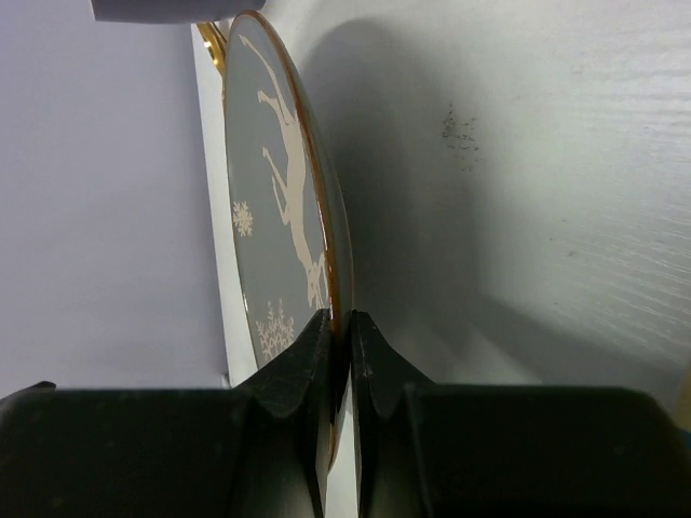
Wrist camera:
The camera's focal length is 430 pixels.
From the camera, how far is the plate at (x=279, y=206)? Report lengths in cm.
Around 22.5 centimeters.
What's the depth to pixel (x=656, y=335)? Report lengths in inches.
Around 3.7 inches.
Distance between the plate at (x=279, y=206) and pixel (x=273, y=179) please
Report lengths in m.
Around 0.014 meters.
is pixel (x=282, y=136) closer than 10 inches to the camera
Yes.
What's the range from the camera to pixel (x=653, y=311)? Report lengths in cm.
Around 9.3 centimeters.
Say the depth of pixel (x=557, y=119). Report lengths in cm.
Around 10.7 centimeters.
